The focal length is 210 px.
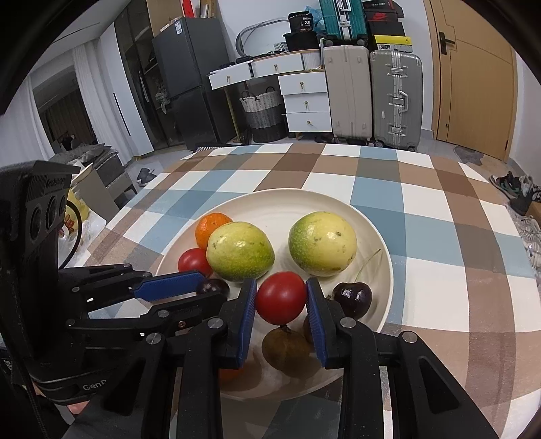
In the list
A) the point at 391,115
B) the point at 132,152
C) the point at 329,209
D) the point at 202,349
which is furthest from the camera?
the point at 132,152

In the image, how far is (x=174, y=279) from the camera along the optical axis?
148 millimetres

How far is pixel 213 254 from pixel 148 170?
2521mm

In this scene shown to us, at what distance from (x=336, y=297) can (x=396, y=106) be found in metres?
2.135

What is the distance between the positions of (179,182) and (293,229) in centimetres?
34.4

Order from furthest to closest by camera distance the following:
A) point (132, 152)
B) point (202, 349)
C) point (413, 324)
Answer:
point (132, 152)
point (413, 324)
point (202, 349)

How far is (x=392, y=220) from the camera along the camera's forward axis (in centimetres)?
21.7

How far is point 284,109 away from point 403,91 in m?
1.354

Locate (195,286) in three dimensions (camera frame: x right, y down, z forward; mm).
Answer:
(-71, 44, 159)

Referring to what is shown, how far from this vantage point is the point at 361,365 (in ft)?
0.178

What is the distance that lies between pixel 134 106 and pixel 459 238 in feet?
13.029

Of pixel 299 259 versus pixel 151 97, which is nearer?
pixel 299 259

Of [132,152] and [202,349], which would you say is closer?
[202,349]

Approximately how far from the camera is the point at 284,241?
8.61 inches

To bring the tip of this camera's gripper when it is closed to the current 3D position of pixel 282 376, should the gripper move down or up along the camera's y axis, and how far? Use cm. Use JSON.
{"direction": "down", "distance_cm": 6.4}

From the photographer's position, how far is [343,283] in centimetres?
14.7

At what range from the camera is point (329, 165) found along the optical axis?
1.076 ft

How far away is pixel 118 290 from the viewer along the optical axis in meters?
0.116

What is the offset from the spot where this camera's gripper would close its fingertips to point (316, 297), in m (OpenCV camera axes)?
(0.017, -0.004, -0.028)

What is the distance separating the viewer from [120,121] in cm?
249.8

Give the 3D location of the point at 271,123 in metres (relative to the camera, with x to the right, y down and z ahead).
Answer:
(-0.108, -1.238, 2.097)

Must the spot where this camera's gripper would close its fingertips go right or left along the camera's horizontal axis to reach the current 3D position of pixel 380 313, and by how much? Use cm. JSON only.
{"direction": "right", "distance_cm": 6.7}

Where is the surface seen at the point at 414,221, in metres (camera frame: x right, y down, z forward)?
(0.159, -0.015, 0.209)

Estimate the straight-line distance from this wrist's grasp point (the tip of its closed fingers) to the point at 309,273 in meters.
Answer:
0.044

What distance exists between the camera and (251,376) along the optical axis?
0.123m

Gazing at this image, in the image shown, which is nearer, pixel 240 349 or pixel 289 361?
pixel 240 349

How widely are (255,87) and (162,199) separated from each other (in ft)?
7.549
